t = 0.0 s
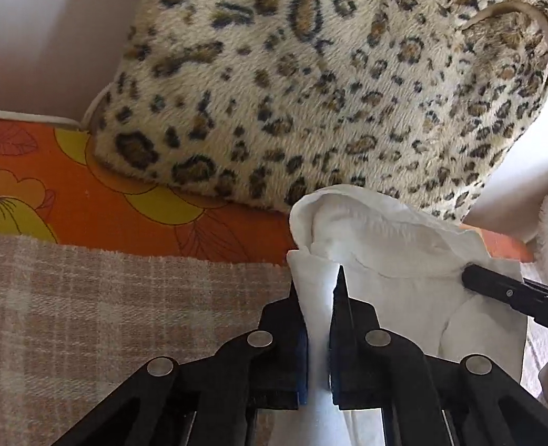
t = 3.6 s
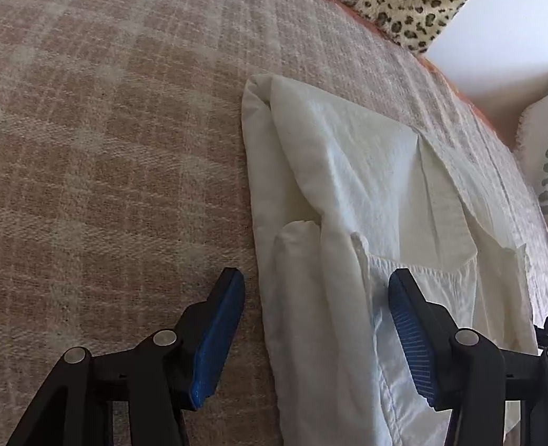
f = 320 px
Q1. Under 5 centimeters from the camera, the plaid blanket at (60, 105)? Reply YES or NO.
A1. NO.

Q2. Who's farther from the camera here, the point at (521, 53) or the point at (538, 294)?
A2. The point at (521, 53), it's more distant.

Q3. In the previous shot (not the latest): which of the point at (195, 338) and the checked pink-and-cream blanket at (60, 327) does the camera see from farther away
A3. The point at (195, 338), I'd say.

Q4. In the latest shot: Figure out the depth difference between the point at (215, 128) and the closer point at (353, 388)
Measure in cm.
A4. About 5.6 centimeters further away.

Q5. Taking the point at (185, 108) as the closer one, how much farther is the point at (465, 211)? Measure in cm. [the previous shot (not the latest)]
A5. That's about 14.1 centimeters.

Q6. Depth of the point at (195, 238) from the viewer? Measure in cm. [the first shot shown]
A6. Close to 18.6 centimeters.

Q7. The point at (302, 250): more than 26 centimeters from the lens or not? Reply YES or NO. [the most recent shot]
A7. NO.

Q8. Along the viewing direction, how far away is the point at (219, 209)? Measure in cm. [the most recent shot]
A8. About 13.4 centimeters.

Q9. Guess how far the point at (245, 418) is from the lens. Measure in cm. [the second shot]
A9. I'd say 10.4 centimeters.

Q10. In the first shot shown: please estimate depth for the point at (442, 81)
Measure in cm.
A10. The depth is 20.1 centimeters.

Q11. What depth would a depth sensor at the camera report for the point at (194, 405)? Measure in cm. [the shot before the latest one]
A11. The point at (194, 405) sits about 6.8 centimeters away.

